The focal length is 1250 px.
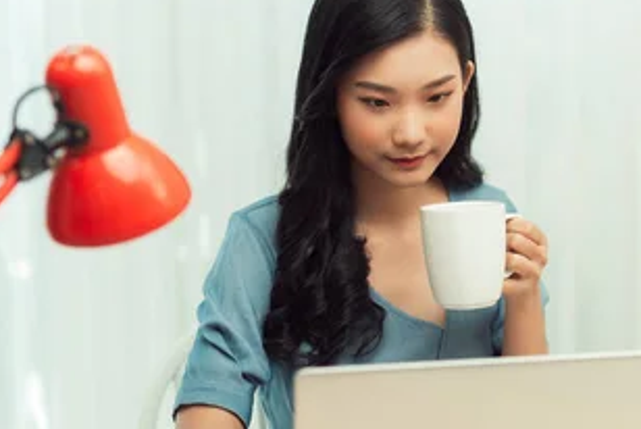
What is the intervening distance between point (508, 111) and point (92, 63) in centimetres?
154

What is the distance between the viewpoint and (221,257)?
159cm

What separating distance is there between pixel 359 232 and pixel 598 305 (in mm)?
875

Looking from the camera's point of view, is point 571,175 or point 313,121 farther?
point 571,175

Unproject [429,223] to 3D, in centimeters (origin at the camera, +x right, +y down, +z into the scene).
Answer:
(10, 1, 114)

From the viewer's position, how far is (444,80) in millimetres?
1422

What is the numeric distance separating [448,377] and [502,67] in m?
1.35

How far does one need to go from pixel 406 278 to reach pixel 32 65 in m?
0.76

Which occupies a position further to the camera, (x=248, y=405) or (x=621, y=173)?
(x=621, y=173)

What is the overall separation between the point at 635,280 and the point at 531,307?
0.92m

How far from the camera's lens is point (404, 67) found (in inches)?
56.1

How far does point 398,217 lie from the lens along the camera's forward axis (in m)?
1.64

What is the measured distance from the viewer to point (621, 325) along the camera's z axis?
2.36 meters

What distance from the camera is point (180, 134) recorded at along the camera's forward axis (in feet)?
6.79

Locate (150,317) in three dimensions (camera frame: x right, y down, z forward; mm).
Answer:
(-280, 171, 2097)

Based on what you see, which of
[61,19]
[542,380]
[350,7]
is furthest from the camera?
[61,19]

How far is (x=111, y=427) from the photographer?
209 centimetres

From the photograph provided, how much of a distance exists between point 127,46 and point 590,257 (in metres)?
0.94

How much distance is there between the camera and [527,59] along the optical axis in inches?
88.8

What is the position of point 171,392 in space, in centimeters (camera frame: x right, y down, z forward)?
(-27, 33, 233)

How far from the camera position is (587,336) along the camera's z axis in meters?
2.34

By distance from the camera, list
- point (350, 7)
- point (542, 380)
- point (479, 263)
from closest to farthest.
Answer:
1. point (542, 380)
2. point (479, 263)
3. point (350, 7)

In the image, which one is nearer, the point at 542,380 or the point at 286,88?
the point at 542,380
